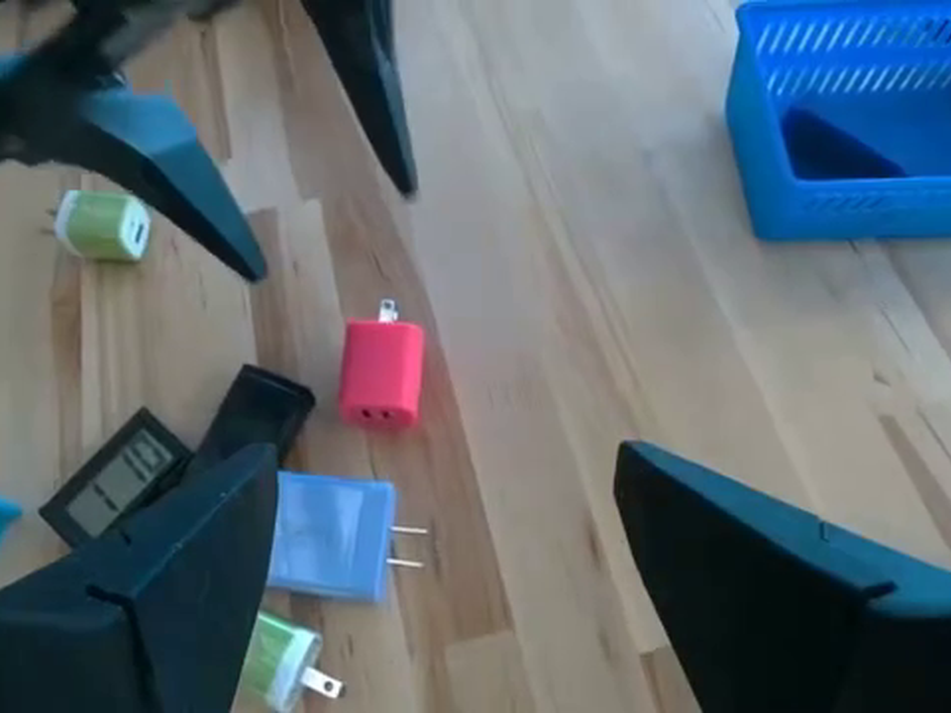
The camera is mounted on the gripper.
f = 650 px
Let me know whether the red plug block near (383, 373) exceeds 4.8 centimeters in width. no
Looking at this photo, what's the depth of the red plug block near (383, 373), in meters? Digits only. 0.270
